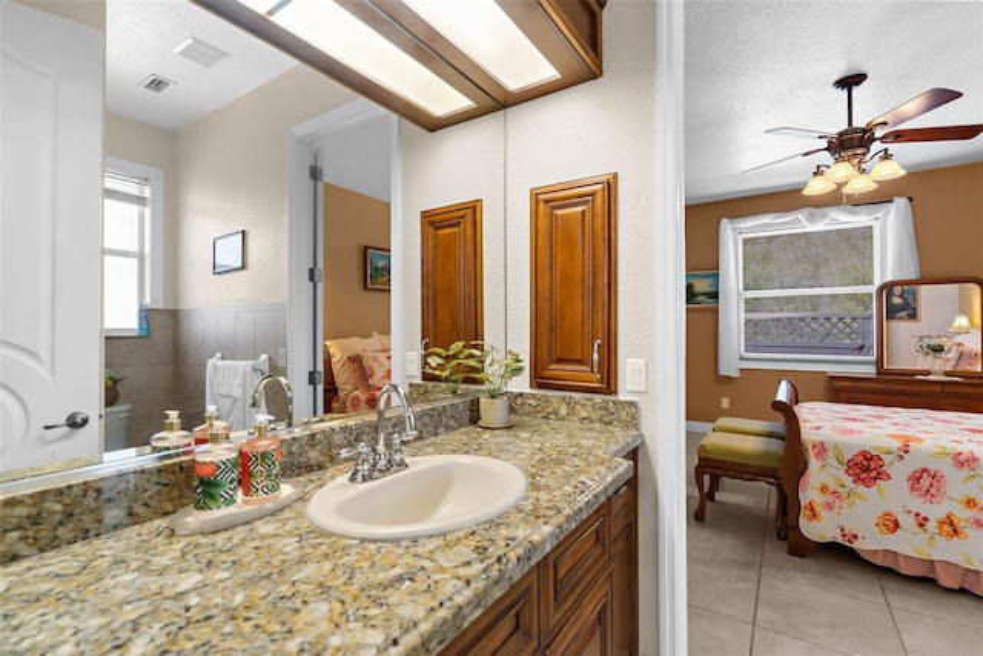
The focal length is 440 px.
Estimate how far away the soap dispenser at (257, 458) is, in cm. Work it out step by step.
Opposite edges: (258, 414), (260, 501)
Physical size ≈ 17.4 cm
Size in the image = sqrt((260 - 258)^2 + (501 - 414)^2) = 87 px
Depth = focal length * physical size / size in the image = 440 * 17.4 / 87 = 88.0 cm
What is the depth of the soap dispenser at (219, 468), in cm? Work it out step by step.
Opposite edges: (214, 424), (214, 510)
Physical size ≈ 15.8 cm
Size in the image = 510 - 424 = 86 px
Depth = focal length * physical size / size in the image = 440 * 15.8 / 86 = 80.8 cm
